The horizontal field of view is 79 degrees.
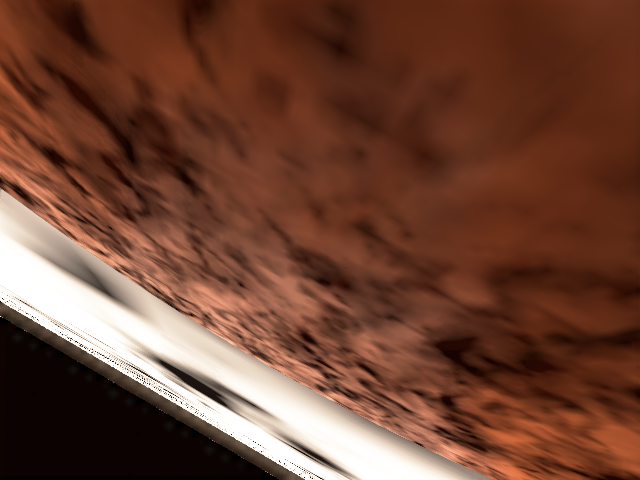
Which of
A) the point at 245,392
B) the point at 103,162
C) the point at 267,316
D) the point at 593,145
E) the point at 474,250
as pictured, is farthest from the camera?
the point at 267,316

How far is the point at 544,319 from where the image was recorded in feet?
0.469

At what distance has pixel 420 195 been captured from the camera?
0.401 ft

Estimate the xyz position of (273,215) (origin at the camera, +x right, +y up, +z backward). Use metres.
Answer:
(-0.021, 0.011, -0.175)

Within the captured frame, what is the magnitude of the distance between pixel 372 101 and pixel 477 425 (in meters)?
0.260

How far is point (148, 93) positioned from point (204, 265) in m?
0.149

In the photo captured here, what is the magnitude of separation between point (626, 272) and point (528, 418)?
151mm

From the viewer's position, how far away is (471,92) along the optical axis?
3.49 inches

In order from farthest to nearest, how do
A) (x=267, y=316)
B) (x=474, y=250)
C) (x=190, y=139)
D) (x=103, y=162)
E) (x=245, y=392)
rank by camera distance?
(x=267, y=316) > (x=103, y=162) > (x=190, y=139) > (x=474, y=250) > (x=245, y=392)

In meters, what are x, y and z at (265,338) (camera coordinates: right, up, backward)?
(-0.050, -0.091, -0.361)

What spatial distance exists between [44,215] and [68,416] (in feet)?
0.879

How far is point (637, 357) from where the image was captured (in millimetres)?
136

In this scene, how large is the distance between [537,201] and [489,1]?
53mm

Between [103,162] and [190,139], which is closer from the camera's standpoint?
[190,139]

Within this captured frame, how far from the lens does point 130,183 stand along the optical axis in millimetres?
221

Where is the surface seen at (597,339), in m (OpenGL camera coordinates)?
(0.098, -0.035, -0.138)

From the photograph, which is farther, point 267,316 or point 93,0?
point 267,316

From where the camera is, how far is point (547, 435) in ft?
0.756

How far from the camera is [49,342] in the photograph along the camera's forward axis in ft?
3.304

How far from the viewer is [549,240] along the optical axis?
112mm

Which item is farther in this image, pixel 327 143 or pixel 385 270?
pixel 385 270

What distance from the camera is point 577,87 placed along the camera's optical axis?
7.8 cm

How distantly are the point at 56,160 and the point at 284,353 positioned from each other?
24.3 centimetres
